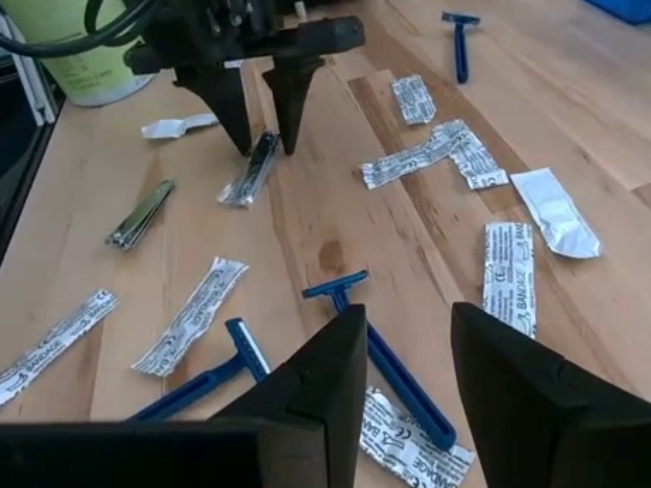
- Compared with the point at (542, 138), is the point at (523, 65) closer to the camera? Write 1 for yes and 0 for no.
- 0
- From this vantage point, how far off is the clipper at (250, 174) in centimetres?
- From the lens, the clipper at (250, 174) is about 38.3 cm away.
- how far away is the point at (640, 30) from the camera in this shot
Answer in centimetres.
- The camera is separated from the point at (640, 30) by 40.0 cm.
- What's the depth to the point at (212, 334) in centimetres?
- Judging by eye, the point at (212, 334) is 28.6 cm from the camera.
